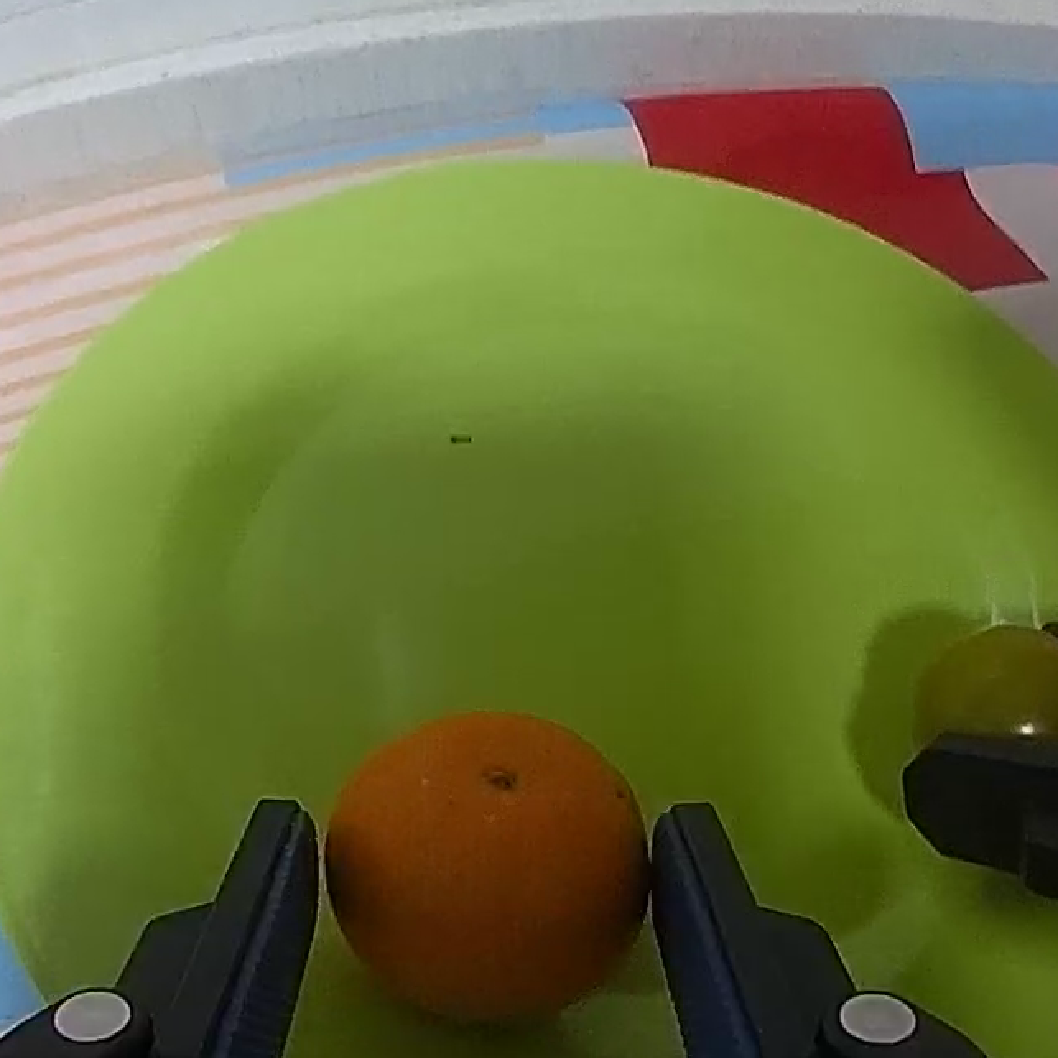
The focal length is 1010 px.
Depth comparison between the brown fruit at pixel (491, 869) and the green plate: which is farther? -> green plate
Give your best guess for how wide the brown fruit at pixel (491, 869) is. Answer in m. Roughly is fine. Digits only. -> 0.03
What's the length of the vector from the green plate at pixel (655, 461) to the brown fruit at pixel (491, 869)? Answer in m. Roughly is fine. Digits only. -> 0.11
